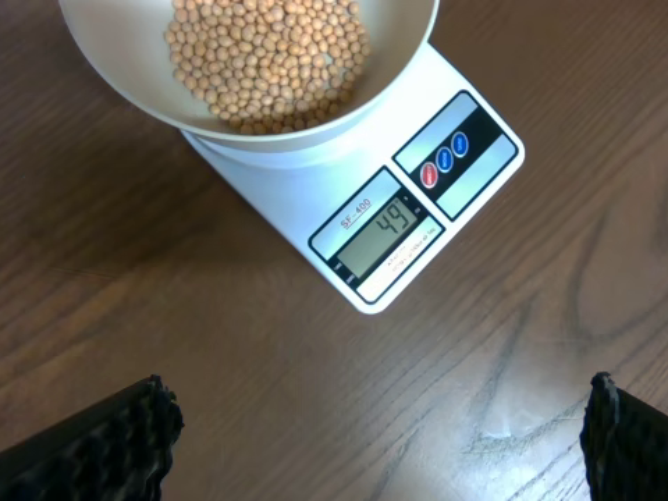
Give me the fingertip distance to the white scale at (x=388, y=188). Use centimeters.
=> 19.5 cm.
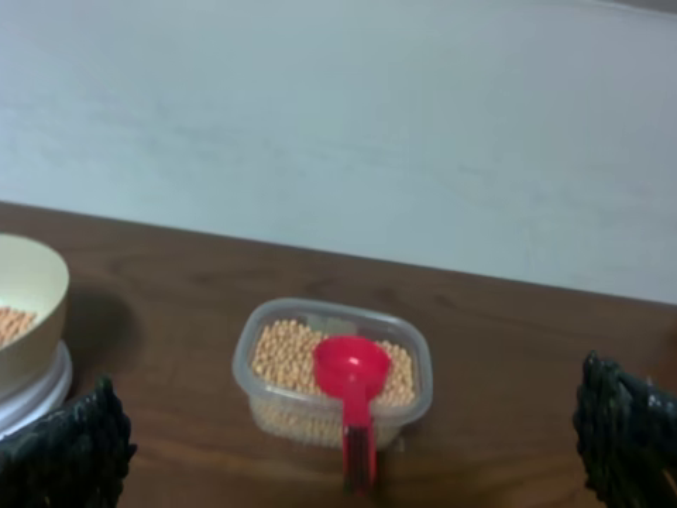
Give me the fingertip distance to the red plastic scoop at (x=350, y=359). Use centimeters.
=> 30.2 cm.
